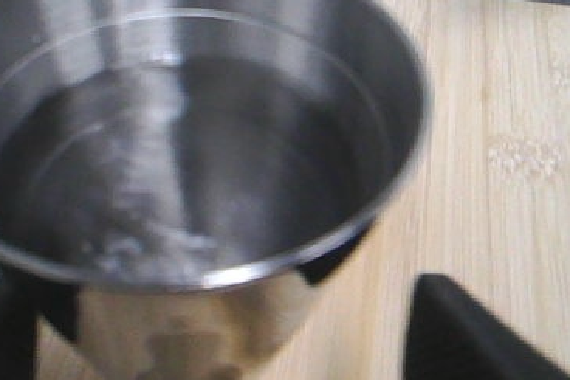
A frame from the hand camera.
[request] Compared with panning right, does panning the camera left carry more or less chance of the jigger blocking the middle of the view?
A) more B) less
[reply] A
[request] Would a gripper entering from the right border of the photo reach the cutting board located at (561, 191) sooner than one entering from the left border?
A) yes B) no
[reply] A
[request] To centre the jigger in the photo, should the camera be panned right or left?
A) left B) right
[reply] A
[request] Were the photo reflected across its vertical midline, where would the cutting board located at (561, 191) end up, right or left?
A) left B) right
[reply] A
